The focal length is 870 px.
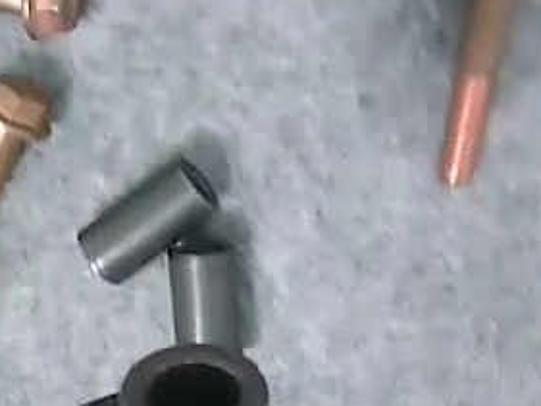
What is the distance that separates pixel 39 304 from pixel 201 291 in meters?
0.049

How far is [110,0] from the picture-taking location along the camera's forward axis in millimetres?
217

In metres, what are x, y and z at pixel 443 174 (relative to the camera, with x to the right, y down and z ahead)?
(0.042, -0.007, 0.218)

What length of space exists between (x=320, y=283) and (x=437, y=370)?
3.9 centimetres

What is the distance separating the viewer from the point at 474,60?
20.9cm

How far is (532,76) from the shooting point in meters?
0.218

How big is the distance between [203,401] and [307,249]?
10.7cm

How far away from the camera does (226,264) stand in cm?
21.7

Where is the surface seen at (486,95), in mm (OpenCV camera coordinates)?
(50, -25, 212)

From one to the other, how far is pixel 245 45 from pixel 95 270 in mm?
67

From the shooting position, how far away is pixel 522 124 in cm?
22.0

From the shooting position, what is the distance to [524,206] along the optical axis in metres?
0.224

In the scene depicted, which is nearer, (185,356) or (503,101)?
(185,356)

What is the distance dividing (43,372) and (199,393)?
127mm

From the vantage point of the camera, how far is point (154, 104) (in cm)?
22.2

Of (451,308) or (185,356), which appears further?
(451,308)

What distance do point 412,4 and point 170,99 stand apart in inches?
2.46

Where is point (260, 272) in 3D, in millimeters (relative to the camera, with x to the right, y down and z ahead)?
(-3, 18, 230)

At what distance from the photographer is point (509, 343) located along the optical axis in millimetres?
231

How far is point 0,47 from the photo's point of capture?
0.220 metres
